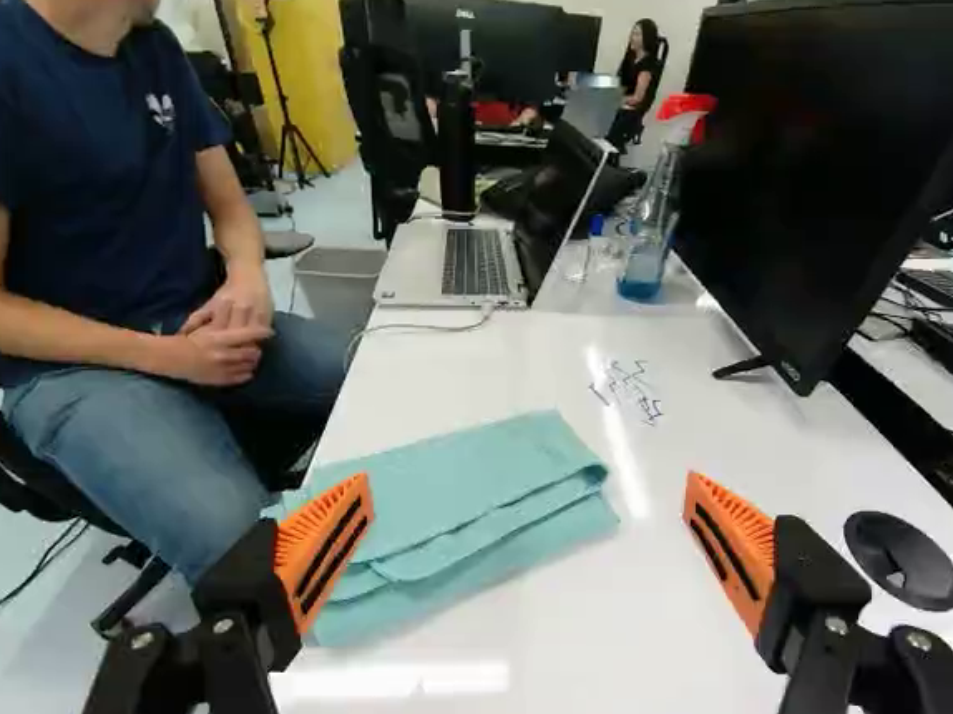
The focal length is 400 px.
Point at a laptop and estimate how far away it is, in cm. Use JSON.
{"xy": [445, 264], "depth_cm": 65.3}
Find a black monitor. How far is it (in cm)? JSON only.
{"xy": [859, 97], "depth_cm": 33.8}
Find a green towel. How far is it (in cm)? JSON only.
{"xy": [475, 505], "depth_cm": 30.4}
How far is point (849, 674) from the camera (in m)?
0.092
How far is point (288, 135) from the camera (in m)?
2.992
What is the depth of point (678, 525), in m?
0.333
